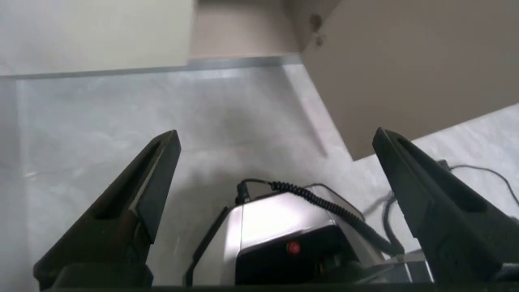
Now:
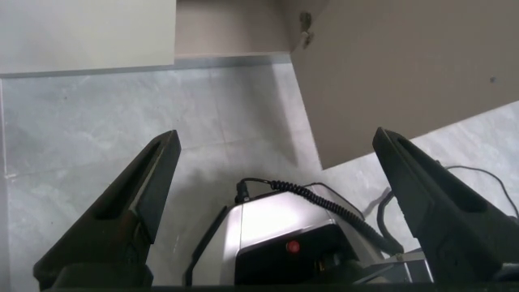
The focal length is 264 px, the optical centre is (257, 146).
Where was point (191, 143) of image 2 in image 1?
[203, 143]
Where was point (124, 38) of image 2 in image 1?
[142, 40]
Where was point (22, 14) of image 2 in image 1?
[48, 17]
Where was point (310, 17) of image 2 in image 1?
[320, 19]
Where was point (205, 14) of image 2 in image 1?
[217, 15]
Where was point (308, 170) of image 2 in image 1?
[316, 170]
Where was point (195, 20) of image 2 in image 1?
[208, 22]
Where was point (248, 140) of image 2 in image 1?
[258, 140]
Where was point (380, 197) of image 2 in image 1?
[386, 196]
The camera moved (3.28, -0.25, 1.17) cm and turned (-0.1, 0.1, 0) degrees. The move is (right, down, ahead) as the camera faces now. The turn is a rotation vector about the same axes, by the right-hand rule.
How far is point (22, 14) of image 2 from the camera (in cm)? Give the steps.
Same point in image 1: (48, 17)
Lens distortion: small
With the camera's turn undone = (48, 17) rotated by (0.1, -0.1, 0) degrees = (47, 16)
Disparity in x = 47 − 22 = 25 px
Pixels from centre = 47 − 257 = -210 px
Depth = (focal length × move right − pixels from centre × move ahead) ÷ disparity = (264 × 3.28 − (-210) × 1.17) ÷ 25 = (865.92 − (-245.7)) ÷ 25 = 1111.62 ÷ 25 = 44.5 cm
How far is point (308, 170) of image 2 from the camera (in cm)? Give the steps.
Same point in image 1: (316, 170)
Lens distortion: small
With the camera's turn undone = (316, 170) rotated by (0.1, -0.1, 0) degrees = (316, 170)
Disparity in x = 316 − 308 = 8 px, too small to triangulate
Estimated depth ≈ 92.6 cm
